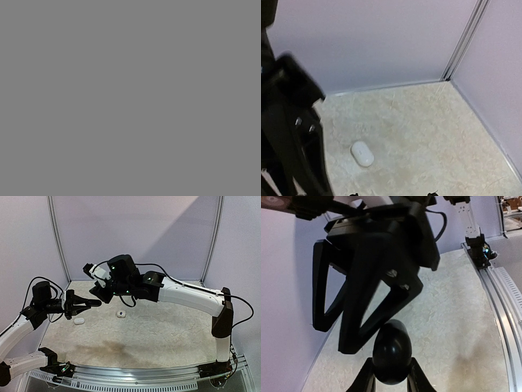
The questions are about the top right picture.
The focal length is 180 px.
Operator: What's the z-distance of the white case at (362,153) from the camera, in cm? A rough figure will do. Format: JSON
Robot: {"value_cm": 40}
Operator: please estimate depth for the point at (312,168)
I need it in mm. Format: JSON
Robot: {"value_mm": 116}
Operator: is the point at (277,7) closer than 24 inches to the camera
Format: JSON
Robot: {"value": true}
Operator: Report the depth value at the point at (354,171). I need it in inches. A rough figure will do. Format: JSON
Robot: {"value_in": 15}
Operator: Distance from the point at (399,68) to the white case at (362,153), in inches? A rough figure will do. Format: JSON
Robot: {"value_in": 14}
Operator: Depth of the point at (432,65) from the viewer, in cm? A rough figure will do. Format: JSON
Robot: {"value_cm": 71}
